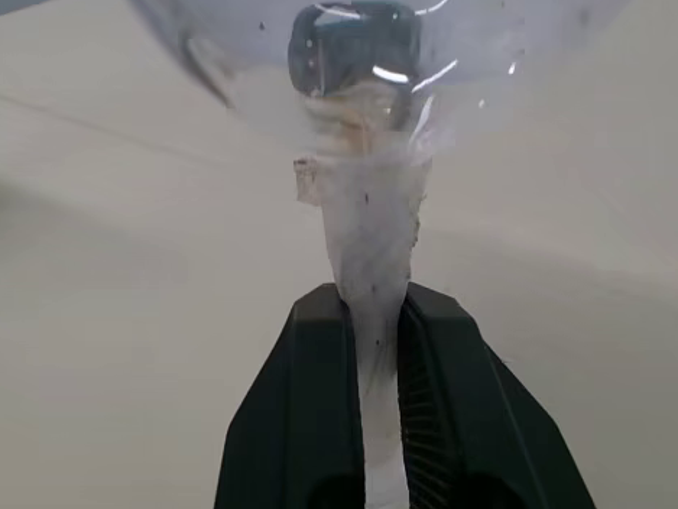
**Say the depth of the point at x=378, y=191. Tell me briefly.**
The camera is 3 inches from the point at x=378, y=191.

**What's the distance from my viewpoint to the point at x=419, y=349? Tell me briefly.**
Approximately 3 inches.

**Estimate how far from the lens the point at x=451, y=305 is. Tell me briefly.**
About 3 inches from the camera.

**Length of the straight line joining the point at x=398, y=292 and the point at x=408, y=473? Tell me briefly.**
roughly 1 inch

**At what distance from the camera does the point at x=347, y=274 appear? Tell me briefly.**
Depth: 3 inches.

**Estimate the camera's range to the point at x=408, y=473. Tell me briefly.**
I'd say 3 inches.

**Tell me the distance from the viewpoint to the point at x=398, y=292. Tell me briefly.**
Roughly 3 inches.

